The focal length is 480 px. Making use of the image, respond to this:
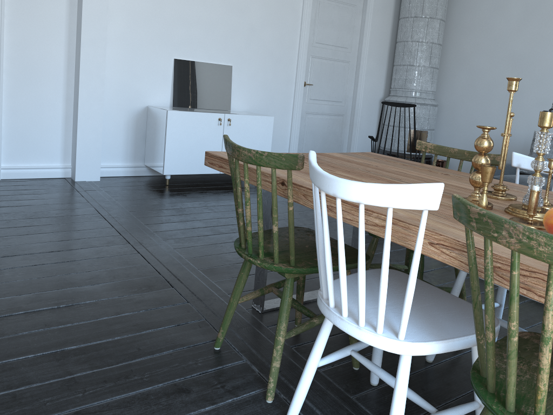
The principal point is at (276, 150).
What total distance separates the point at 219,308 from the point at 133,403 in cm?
70

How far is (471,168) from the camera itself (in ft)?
7.21

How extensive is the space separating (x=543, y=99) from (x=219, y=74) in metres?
3.73

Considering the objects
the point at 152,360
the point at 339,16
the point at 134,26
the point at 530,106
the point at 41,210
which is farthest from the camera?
the point at 339,16

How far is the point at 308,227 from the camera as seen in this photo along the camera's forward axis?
3.63m

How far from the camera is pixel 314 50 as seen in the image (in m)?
6.05

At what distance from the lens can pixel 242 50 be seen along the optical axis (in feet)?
17.8

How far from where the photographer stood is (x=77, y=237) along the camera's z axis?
2927 millimetres

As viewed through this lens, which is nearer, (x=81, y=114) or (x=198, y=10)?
(x=81, y=114)

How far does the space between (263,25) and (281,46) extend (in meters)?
0.34

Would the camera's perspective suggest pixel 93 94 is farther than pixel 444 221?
Yes

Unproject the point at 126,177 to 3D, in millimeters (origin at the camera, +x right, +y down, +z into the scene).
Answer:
(-1517, 271, 4814)

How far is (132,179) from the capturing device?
4.76 m

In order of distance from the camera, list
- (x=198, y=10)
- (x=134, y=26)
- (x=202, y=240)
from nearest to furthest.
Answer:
(x=202, y=240) < (x=134, y=26) < (x=198, y=10)

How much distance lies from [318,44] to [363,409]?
16.6 ft

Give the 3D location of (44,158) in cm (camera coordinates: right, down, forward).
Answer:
(-215, 7, 442)

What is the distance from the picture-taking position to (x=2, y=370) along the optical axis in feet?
5.19

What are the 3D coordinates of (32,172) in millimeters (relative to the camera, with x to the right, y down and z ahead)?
(-2237, 200, 4353)

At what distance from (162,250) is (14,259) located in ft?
2.53

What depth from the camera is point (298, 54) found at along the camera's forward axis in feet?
19.2

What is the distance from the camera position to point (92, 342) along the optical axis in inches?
70.9

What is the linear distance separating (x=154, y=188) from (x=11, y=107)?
4.68ft

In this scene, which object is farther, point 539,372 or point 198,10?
point 198,10
